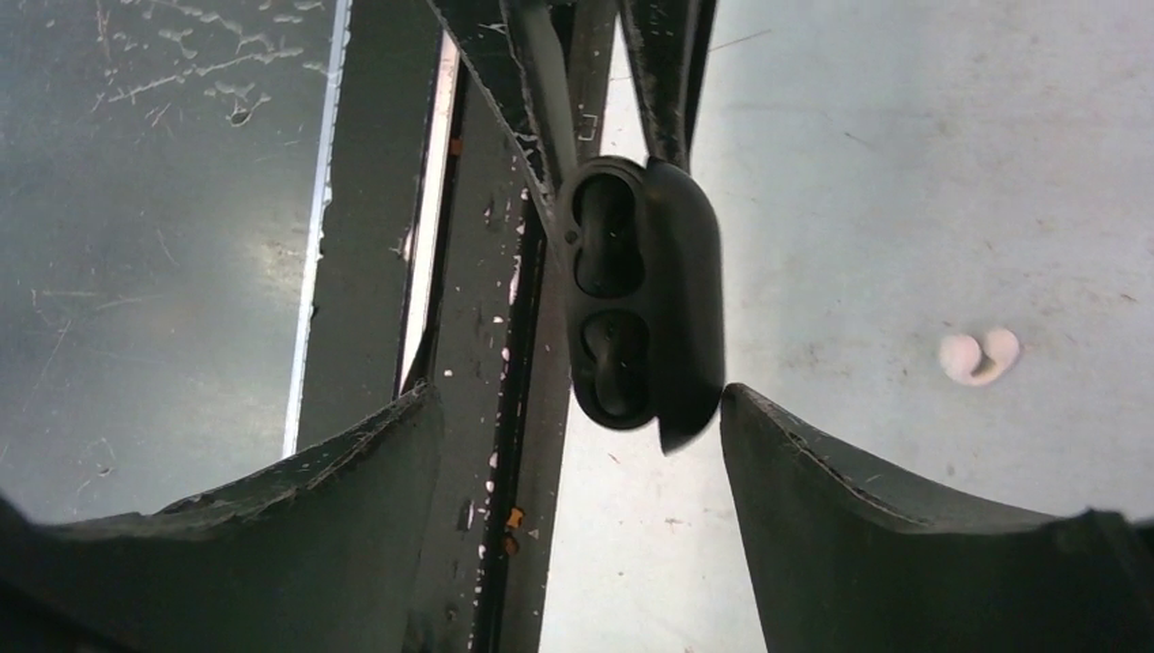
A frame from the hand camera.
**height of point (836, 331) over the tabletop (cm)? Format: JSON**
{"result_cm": 0.0}

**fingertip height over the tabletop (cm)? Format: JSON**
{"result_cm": 13.0}

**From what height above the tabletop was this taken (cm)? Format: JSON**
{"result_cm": 27.4}

